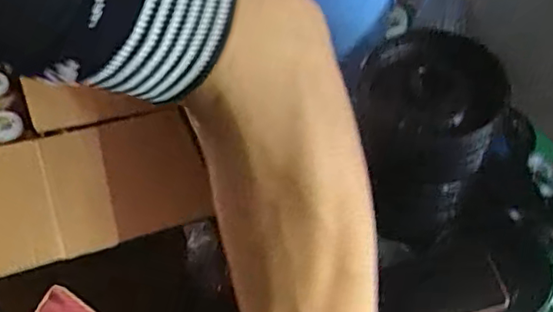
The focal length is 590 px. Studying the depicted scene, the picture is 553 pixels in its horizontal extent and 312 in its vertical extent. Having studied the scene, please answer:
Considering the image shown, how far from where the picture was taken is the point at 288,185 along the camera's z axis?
22.9 cm

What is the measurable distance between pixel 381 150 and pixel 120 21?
398mm

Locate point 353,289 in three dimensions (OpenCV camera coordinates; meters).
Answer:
(0.033, 0.056, 0.247)

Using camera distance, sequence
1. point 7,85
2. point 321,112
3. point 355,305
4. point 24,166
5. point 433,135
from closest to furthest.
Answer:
point 321,112
point 355,305
point 433,135
point 24,166
point 7,85

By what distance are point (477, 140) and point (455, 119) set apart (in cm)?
3.9

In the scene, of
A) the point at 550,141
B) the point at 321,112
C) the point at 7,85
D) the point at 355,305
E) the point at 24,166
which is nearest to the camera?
the point at 321,112

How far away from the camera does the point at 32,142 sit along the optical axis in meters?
0.89

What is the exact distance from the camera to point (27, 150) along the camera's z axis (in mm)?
880

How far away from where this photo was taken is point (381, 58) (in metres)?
0.63

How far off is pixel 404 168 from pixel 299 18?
1.244ft

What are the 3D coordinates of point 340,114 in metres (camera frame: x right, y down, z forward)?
(0.025, -0.016, 0.232)

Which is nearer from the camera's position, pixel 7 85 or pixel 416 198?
pixel 416 198

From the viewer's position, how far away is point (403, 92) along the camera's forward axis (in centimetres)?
58.9

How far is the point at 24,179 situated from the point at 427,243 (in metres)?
0.57

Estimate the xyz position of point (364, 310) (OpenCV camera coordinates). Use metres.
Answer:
(0.039, 0.067, 0.254)

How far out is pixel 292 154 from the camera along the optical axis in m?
0.23

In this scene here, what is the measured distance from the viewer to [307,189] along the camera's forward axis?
22.8cm

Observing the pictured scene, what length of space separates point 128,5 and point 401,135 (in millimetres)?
407

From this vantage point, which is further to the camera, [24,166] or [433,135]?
[24,166]

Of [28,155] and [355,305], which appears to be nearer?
[355,305]

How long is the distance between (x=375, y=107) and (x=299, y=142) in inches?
14.82

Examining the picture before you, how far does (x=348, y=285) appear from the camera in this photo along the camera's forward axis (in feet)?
0.80

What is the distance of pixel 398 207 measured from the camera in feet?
2.03
